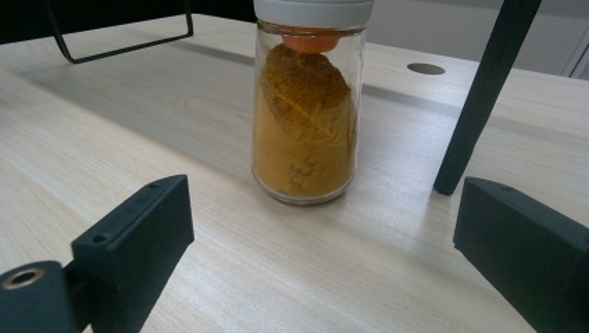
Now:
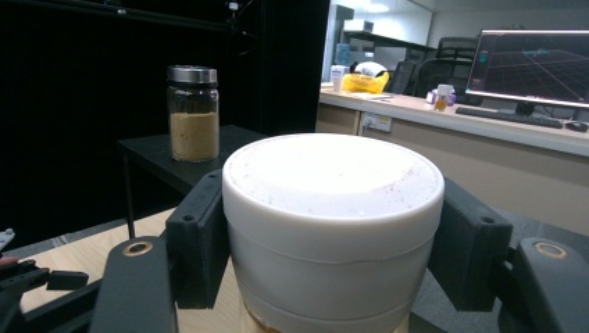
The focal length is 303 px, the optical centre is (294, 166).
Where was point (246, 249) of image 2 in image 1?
moved
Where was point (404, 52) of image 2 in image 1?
out of view
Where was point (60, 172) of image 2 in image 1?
out of view
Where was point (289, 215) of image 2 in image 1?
moved
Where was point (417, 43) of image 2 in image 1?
out of view
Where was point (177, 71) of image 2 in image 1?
out of view
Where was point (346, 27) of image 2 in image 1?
out of view
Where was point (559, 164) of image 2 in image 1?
out of view
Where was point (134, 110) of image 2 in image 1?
out of view
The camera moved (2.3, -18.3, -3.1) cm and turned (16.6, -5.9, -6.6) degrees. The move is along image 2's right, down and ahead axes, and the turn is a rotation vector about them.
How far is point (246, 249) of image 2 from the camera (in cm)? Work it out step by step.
In image 1: it moved, so can't triangulate
Depth ≈ 7.0 cm
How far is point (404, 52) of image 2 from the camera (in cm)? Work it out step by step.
In image 1: out of view, so can't triangulate
Depth ≈ 432.2 cm
